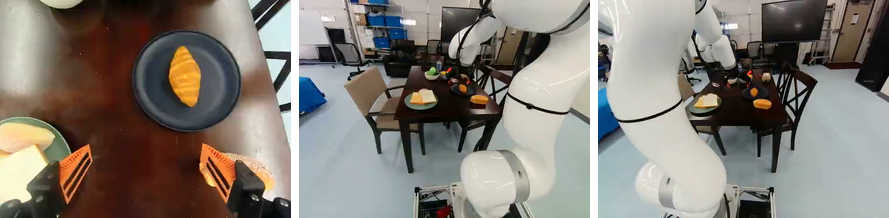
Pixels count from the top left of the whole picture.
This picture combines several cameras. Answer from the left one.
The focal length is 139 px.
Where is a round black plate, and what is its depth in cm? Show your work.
Location: (219, 99)
Edge pixels: (133, 80), (240, 80)
Size in pixels = 240 - 133 = 107 px
Real size ≈ 25.7 cm
Distance from the camera = focal length · real size / size in pixels = 139 · 25.7 / 107 = 33.4 cm
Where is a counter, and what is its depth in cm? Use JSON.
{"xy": [122, 208], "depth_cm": 29.8}
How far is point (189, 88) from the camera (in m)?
0.302
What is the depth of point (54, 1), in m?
0.331
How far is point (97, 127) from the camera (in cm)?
32.8
